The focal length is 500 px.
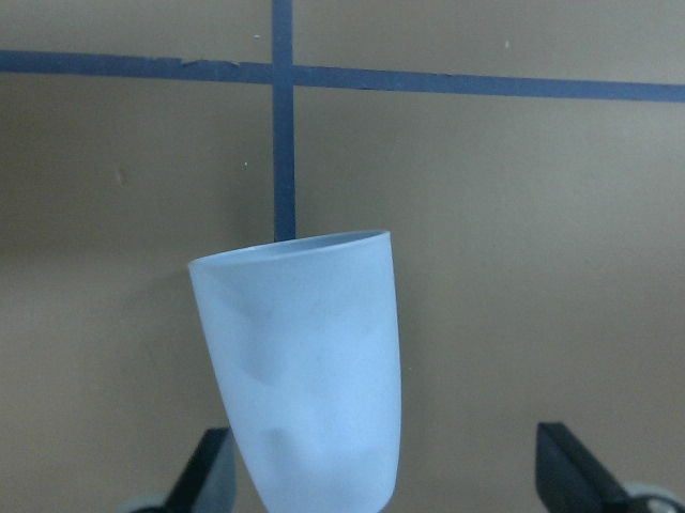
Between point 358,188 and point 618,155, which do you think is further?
point 618,155

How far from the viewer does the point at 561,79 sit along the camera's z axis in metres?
0.266

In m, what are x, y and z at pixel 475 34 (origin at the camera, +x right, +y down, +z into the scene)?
(0.069, -0.117, 0.258)

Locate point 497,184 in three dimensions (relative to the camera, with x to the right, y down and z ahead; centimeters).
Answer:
(8.0, -3.9, 25.8)

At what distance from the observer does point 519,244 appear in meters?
0.259

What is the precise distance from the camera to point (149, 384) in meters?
0.225

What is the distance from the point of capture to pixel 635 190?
273 mm

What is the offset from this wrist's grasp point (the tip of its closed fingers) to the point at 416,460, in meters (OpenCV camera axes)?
(0.024, 0.043, 0.086)

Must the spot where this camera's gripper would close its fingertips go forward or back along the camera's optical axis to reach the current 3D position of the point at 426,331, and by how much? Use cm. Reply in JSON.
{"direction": "forward", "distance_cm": 8.9}

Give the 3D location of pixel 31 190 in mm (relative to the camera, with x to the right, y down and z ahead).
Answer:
(-138, -30, 218)

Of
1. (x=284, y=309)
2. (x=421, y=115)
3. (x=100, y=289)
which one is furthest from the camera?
(x=421, y=115)

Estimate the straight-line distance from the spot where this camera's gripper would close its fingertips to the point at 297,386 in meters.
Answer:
0.032

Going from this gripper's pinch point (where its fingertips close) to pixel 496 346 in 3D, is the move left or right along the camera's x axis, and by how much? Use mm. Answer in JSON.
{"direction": "right", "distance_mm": 66}

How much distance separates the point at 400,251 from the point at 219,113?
109 millimetres

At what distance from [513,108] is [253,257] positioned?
0.156m

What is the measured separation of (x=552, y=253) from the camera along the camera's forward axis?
263 millimetres

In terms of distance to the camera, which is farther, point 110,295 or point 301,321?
point 110,295

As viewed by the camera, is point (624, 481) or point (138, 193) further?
point (624, 481)

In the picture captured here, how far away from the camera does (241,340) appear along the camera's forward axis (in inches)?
6.54

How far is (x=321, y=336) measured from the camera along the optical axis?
0.543 feet

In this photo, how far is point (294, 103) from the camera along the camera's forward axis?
24.0 cm

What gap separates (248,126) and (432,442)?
180 millimetres

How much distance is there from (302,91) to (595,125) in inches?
6.28

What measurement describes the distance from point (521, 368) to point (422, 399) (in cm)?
5.6

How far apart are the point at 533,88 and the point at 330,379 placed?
0.634 feet

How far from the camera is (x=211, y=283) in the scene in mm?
168

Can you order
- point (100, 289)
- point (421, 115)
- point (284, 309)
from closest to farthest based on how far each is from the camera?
point (284, 309) < point (100, 289) < point (421, 115)
